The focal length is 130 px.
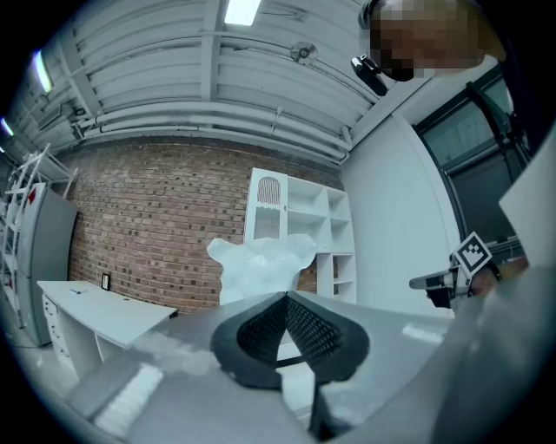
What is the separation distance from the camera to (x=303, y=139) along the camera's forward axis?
52.59 inches

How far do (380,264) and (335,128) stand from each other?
1.78 m

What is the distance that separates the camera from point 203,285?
0.93m

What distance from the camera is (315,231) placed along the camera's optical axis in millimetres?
1274

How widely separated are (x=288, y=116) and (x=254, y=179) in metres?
1.09

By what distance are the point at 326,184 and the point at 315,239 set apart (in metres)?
0.84

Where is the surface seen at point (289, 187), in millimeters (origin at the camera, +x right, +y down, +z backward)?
(73, -356, -1253)

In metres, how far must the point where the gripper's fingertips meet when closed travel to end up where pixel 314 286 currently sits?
1.31

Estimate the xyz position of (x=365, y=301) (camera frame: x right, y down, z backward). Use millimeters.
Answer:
(887, 831, -1145)

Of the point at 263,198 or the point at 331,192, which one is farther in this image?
the point at 331,192

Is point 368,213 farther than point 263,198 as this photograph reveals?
Yes

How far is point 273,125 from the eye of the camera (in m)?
1.23

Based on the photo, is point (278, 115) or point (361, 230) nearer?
point (278, 115)

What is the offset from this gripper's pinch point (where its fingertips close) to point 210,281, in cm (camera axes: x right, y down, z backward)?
(-60.3, 42.6, -85.2)

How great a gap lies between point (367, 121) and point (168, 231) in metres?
2.44

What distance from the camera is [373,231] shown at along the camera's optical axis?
121.9 cm

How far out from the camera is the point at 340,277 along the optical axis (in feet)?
4.05

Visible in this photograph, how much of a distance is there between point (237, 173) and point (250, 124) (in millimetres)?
559

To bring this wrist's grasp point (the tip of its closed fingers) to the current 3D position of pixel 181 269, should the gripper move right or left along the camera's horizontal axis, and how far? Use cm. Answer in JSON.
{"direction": "left", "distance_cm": 85.2}

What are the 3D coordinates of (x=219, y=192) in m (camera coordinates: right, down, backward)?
(-0.610, -0.302, -1.183)

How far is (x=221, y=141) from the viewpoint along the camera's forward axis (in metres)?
1.35

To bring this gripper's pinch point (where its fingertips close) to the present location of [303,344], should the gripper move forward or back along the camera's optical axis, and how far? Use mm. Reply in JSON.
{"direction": "back", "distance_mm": 33}

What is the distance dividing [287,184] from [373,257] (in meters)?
1.14

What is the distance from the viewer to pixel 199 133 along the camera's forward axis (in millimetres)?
1257

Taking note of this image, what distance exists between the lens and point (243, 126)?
1174 millimetres
